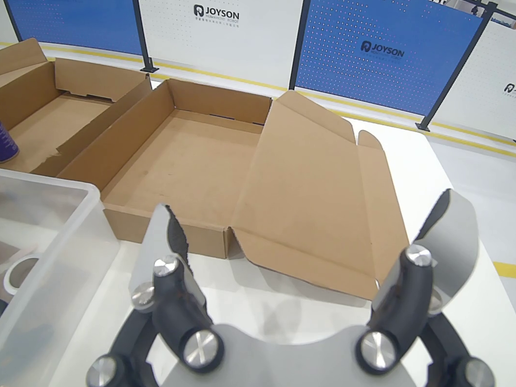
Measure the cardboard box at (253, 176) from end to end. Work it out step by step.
Real size ~ 48.1 cm
Edges: (96, 138), (399, 211)
Size in the image = sqrt((399 - 96)**2 + (211 - 138)**2) = 312 px
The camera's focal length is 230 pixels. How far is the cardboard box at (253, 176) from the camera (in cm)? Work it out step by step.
Distance from the camera = focal length * real size / size in the image = 230 * 48.1 / 312 = 35.5 cm
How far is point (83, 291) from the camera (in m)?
0.22
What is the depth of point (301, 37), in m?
2.02
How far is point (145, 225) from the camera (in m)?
0.26
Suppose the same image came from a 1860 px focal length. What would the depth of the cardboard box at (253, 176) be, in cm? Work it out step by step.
Distance from the camera = focal length * real size / size in the image = 1860 * 48.1 / 312 = 286.8 cm
